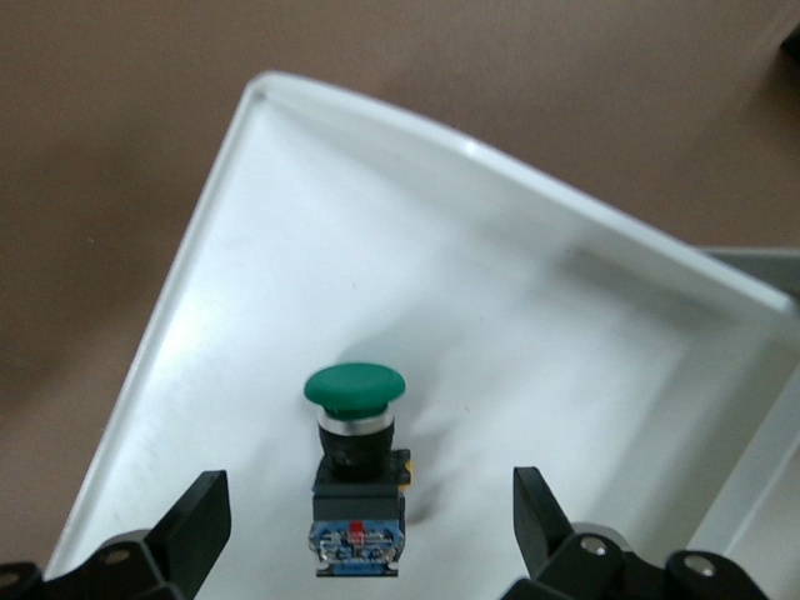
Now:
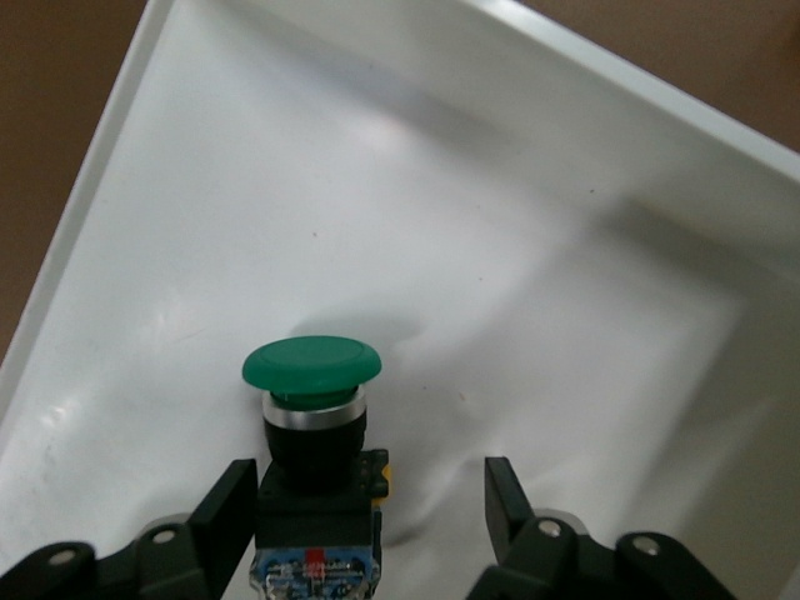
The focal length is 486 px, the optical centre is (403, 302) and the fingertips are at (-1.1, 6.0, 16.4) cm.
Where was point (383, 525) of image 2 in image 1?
[406, 506]
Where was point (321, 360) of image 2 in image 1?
[362, 383]
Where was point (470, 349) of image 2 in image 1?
[478, 368]
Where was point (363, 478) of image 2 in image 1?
[392, 470]
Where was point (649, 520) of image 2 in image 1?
[625, 494]
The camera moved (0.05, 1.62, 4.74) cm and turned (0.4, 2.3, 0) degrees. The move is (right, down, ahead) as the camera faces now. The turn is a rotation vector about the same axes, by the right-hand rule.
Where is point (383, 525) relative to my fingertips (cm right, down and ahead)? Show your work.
Match in image 1: (406, 506)
Lens distortion: small, but there's too little parallax to triangulate reliably
Estimated depth: about 21.3 cm
Right of the camera = (x - centre x) * depth / focal length = (383 - 403) * 21.3 / 486 = -0.9 cm
Down from the camera = (y - centre y) * depth / focal length = (525 - 302) * 21.3 / 486 = 9.8 cm
Offset = (right, down, depth) - fingertips = (-0.9, 9.8, 21.3) - (-1.1, 6.0, 16.4) = (0.2, 3.8, 4.9) cm
Between the fingers? no
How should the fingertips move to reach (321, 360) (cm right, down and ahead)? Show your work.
Match in image 1: (362, 383)
Lens distortion: small
Corrected for the turn = (362, 383) rotated by (-0.4, -2.3, 0) degrees = (342, 387)
Shift in y = 387 - 360 = 27 px
Pixels from centre = 387 - 302 = 85 px
Depth = (focal length * move down - pixels from centre * move ahead) / shift = (486 * 1.62 - 85 * 4.74) / 27 = (787.32 - 402.9) / 27 = 384.42 / 27 = 14.2 cm
Right of the camera = (x - centre x) * depth / focal length = (321 - 403) * 14.2 / 486 = -2.4 cm
Down from the camera = (y - centre y) * depth / focal length = (360 - 302) * 14.2 / 486 = 1.7 cm
Offset = (right, down, depth) - fingertips = (-2.4, 1.7, 14.2) - (-1.1, 6.0, 16.4) = (-1.3, -4.3, -2.2) cm
Between the fingers? no
